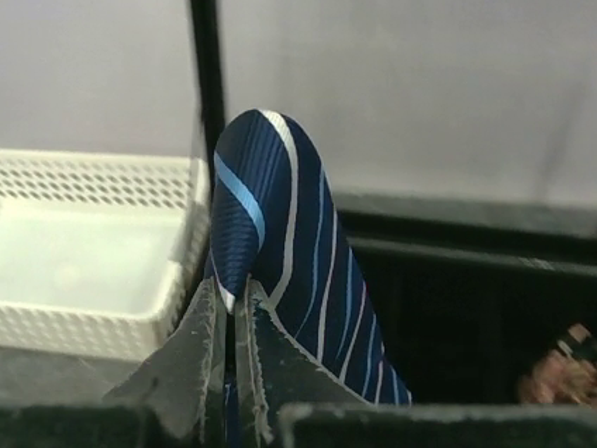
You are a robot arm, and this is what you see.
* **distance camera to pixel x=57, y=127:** 74 cm
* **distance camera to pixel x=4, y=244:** 66 cm
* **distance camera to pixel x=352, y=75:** 64 cm
